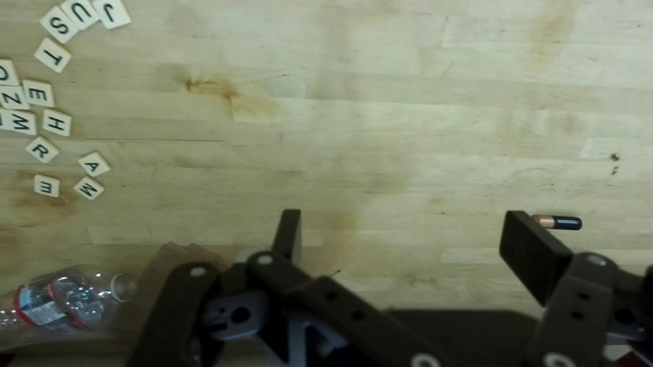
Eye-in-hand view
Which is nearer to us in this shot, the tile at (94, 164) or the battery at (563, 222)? the tile
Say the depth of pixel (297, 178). approximately 35.2 centimeters
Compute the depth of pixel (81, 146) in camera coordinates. approximately 32.1 centimeters
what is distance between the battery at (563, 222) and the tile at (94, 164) approximately 45.7 centimeters
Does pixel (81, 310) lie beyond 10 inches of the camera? yes
